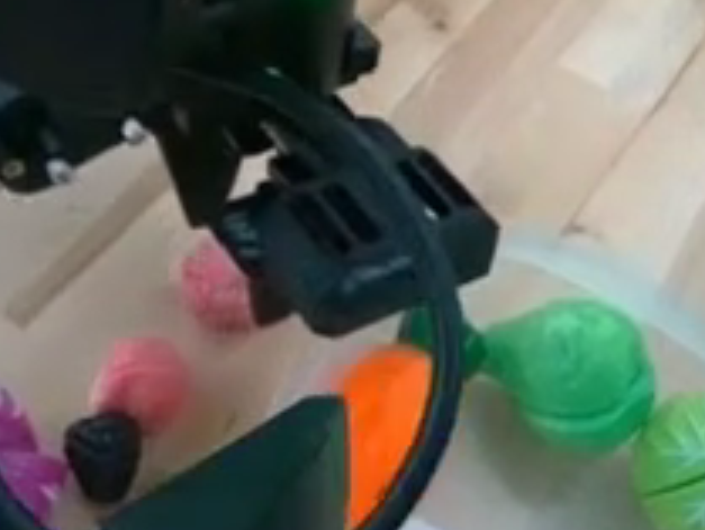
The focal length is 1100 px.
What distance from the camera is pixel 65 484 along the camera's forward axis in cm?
35.1

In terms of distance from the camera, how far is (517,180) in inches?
17.94

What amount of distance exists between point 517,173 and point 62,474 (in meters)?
0.223

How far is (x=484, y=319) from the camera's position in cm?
41.4

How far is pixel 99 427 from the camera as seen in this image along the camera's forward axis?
34.6 centimetres

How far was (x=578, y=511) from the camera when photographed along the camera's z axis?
0.374 m

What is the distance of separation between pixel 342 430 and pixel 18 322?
29.9 centimetres

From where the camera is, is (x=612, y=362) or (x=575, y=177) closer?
(x=612, y=362)

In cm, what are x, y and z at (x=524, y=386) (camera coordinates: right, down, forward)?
(5.7, 4.0, 35.7)

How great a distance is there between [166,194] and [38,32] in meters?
0.211

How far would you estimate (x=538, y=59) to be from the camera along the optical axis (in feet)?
1.638

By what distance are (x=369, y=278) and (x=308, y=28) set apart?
0.066 meters

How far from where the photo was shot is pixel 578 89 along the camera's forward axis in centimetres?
49.2

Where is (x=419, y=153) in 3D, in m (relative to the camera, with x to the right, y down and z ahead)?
(0.018, -0.029, 0.285)

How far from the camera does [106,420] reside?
1.146 ft

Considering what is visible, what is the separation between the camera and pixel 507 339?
0.367 meters

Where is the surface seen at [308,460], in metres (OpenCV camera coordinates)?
(-0.003, 0.016, 0.090)

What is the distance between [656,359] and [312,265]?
8.01 inches

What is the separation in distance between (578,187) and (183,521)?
398 millimetres
